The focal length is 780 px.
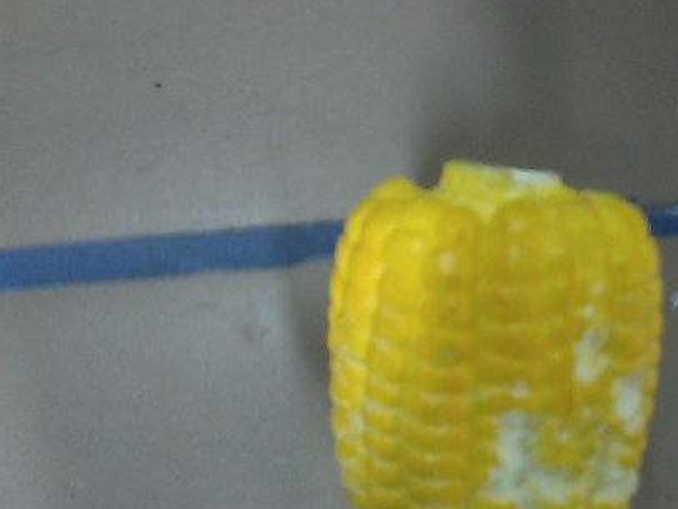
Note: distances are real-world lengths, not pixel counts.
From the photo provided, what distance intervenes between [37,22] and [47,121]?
0.02 m

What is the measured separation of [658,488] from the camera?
189mm

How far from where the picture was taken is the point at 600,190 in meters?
0.18

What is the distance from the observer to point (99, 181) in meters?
0.19

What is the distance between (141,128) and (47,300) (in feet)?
0.16

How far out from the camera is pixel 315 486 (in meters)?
0.20

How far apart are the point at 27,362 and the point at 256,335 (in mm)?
57

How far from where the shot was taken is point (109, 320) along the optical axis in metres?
0.19

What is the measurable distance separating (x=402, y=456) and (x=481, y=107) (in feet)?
0.31

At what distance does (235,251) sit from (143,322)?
29mm

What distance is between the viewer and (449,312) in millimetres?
104

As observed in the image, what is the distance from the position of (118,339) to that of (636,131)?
13.4cm

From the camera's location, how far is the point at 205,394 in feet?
0.64

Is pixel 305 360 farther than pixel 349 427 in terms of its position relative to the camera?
Yes

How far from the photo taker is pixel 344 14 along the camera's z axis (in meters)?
0.18

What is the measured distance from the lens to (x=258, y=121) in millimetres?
183

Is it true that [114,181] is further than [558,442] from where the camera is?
Yes

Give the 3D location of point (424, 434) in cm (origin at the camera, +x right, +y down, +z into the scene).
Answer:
(1.2, 2.5, 10.7)

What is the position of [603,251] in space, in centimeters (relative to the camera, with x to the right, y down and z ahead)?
(3.6, 0.0, 10.4)

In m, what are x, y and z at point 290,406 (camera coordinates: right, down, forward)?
(-0.012, 0.037, 0.194)

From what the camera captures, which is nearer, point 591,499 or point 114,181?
point 591,499
